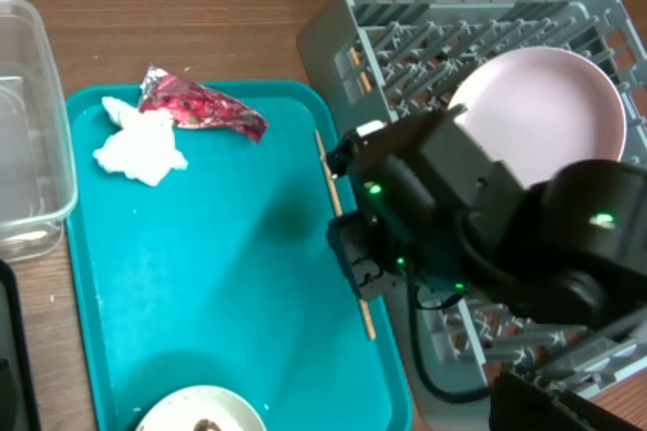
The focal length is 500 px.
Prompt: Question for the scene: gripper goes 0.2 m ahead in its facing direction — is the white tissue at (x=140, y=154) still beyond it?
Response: yes

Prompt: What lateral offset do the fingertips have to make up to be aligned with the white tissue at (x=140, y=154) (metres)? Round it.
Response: left 0.11 m

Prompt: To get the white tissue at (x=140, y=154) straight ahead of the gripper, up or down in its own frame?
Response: down

